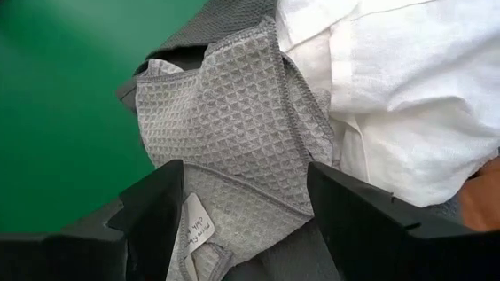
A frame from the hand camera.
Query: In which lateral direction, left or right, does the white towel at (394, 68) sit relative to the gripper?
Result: Right
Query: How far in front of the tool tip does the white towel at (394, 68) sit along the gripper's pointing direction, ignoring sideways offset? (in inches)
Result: About 3 inches
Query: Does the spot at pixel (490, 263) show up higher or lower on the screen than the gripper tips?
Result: Lower
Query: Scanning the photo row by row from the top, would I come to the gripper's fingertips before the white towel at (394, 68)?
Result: No
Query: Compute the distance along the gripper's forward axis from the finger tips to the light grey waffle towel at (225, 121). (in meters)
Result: About 0.09 meters
